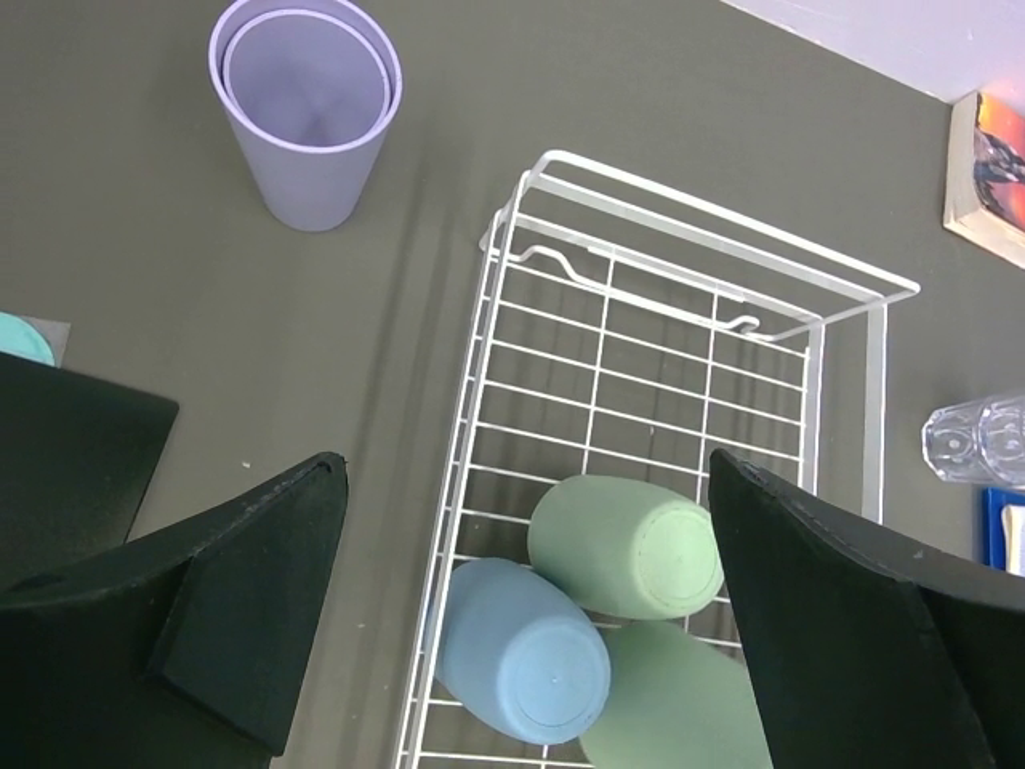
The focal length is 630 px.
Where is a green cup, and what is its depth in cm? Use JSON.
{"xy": [625, 545], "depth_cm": 28.1}
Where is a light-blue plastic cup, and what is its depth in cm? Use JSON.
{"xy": [521, 656], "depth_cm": 25.7}
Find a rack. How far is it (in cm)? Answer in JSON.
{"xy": [649, 327], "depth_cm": 47.5}
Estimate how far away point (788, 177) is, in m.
0.546
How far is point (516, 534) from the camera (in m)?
0.416
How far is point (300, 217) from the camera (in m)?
0.384
